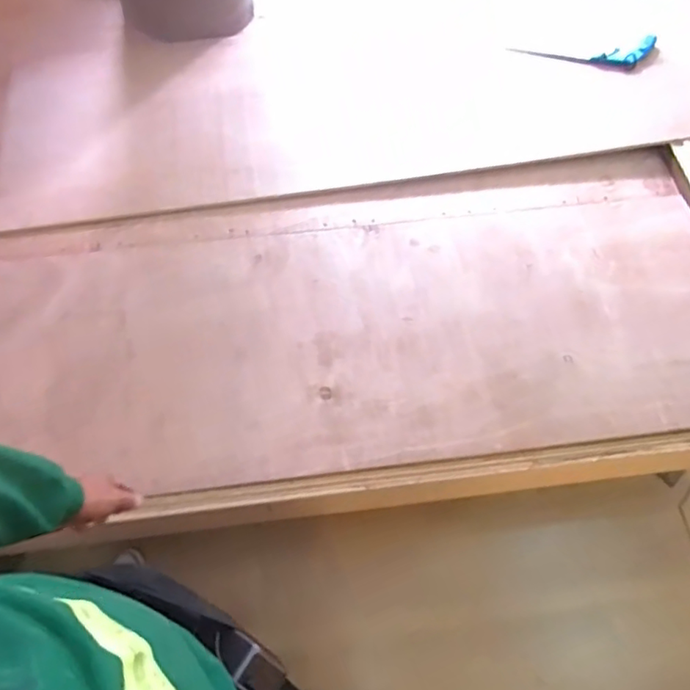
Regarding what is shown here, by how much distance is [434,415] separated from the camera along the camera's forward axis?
1066 millimetres

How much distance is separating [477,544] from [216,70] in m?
1.393

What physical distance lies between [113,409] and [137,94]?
0.863 metres

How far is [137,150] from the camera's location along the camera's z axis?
57.14 inches

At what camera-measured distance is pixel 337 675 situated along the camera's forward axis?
1212 mm

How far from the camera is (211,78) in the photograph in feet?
4.773

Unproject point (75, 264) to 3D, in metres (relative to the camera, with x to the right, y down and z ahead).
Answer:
(-0.614, -0.183, 1.274)

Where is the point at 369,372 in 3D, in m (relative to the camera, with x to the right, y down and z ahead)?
(0.049, 0.055, 1.110)

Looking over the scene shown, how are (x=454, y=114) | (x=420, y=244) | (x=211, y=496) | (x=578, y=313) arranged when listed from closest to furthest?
1. (x=211, y=496)
2. (x=578, y=313)
3. (x=420, y=244)
4. (x=454, y=114)

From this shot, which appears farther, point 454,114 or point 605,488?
point 454,114

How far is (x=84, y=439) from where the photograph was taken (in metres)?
1.033

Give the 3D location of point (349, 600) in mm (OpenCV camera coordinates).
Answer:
(9, 593, 1294)

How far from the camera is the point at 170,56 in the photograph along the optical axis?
1546 millimetres

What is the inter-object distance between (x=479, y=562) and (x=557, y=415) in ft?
1.600

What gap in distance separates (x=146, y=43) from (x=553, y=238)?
49.40 inches

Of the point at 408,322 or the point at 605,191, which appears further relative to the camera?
the point at 605,191

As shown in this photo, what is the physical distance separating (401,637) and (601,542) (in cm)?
52.8

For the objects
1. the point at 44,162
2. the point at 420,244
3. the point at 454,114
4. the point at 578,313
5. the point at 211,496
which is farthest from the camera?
the point at 454,114

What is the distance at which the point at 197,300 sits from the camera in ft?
4.002

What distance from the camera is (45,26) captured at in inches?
63.89

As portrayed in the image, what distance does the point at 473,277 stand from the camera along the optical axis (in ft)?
4.026

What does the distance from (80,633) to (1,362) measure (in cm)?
94.6

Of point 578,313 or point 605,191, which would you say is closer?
point 578,313
